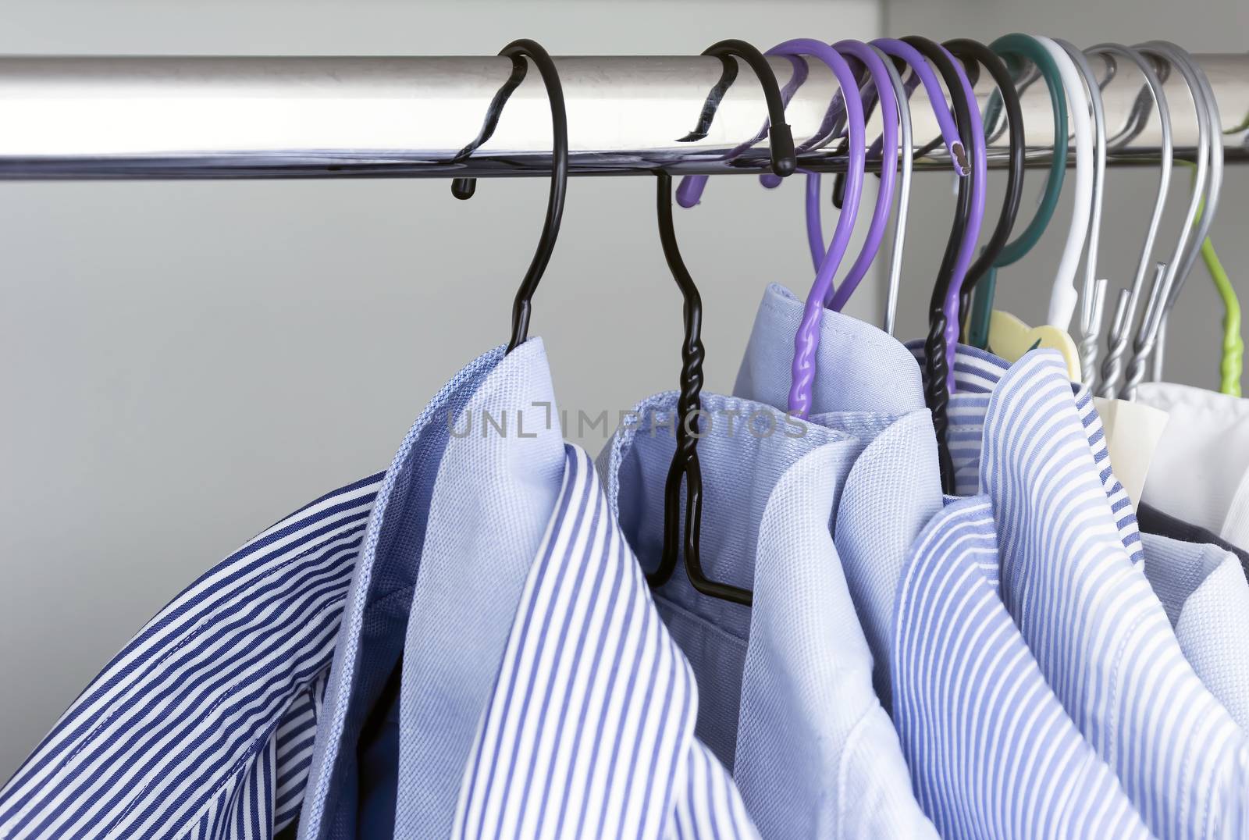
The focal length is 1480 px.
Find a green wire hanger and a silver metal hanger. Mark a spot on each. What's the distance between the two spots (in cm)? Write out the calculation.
Green wire hanger: at (1055, 178), depth ≈ 52.3 cm
Silver metal hanger: at (1155, 219), depth ≈ 53.2 cm
Difference across the image ≈ 4.1 cm
Depth difference = 53.2 - 52.3 = 0.9 cm
Distance = sqrt(difference across the image^2 + depth difference^2) = sqrt(4.1^2 + 0.9^2) = 4.2 cm
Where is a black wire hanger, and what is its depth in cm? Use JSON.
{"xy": [697, 350], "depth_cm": 49.4}
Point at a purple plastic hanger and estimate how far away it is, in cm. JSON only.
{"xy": [843, 222], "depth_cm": 47.2}
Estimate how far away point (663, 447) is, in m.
0.519
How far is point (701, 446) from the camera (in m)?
0.507
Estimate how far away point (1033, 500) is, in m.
0.451
